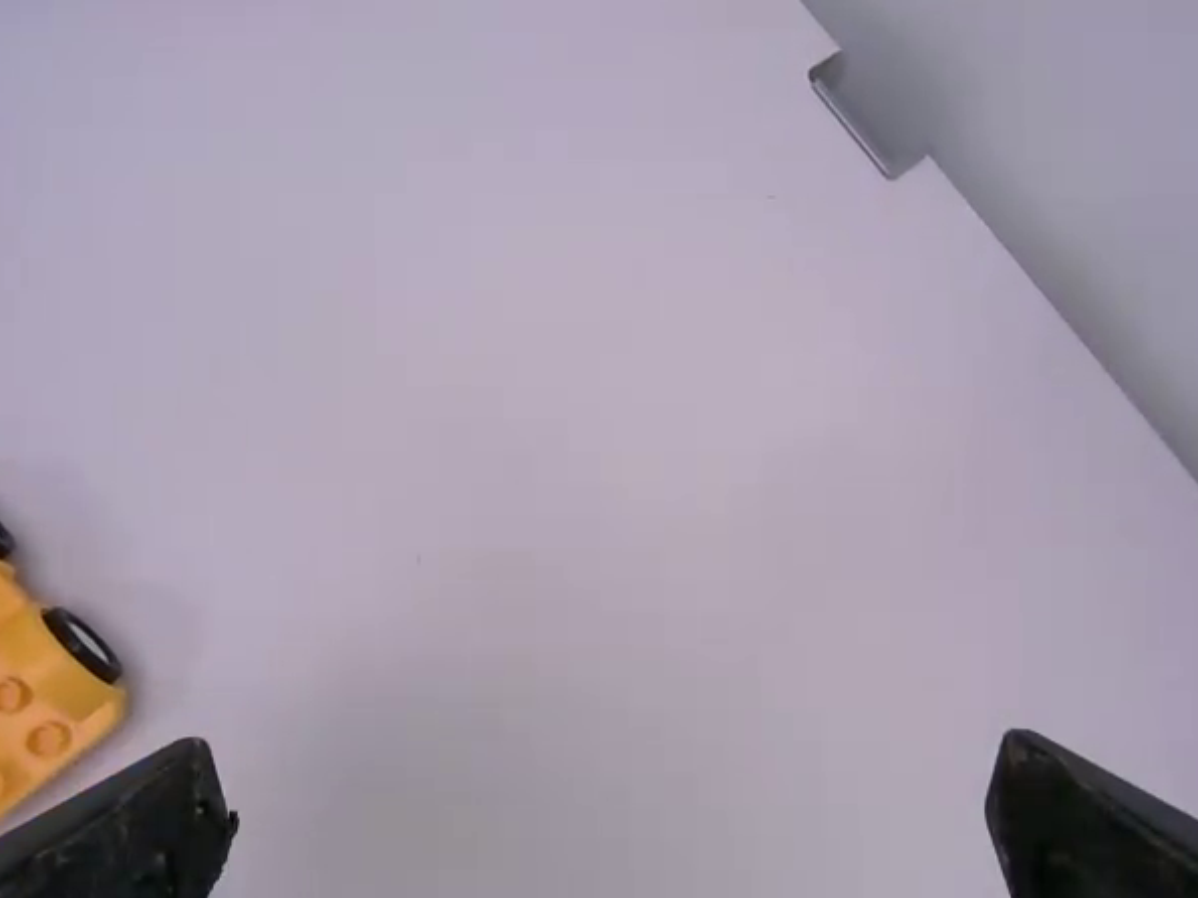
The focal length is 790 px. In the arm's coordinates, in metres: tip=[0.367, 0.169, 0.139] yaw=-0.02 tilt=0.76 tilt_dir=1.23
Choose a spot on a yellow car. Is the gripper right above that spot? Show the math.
Yellow car: at (39, 679)
Where the gripper would land: (460, 736)
Error right in the image ≈ -0.114 m
Error up in the image ≈ 0.017 m
Image right, in the arm's axes = (cos(yaw), sin(yaw)) = (cos(-0.02), sin(-0.02)) = (1.000, -0.020)
Image up, in the arm's axes = (-sin(yaw), cos(yaw)) = (0.020, 1.000)
Move = error right × image right + error up × image up = -0.114 × (1.000, -0.020) + 0.017 × (0.020, 1.000) = (-0.114, 0.019) m
New position = tip + move = (0.367, 0.169) + (-0.114, 0.019) = (0.253, 0.188) m
Length of the move = √((-0.114)² + 0.019²) = 0.116 m
Lined up (within 0.02 m)? 0.116 ≥ 0.02, so no
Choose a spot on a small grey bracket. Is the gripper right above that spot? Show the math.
Small grey bracket: at (826, 75)
Where the gripper would land: (460, 736)
Error right in the image ≈ 0.161 m
Error up in the image ≈ 0.297 m
Image right, in the arm's axes = (cos(yaw), sin(yaw)) = (cos(-0.02), sin(-0.02)) = (1.000, -0.020)
Image up, in the arm's axes = (-sin(yaw), cos(yaw)) = (0.020, 1.000)
Move = error right × image right + error up × image up = 0.161 × (1.000, -0.020) + 0.297 × (0.020, 1.000) = (0.167, 0.294) m
New position = tip + move = (0.367, 0.169) + (0.167, 0.294) = (0.534, 0.463) m
Length of the move = √(0.167² + 0.294²) = 0.338 m
Lined up (within 0.02 m)? 0.338 ≥ 0.02, so no
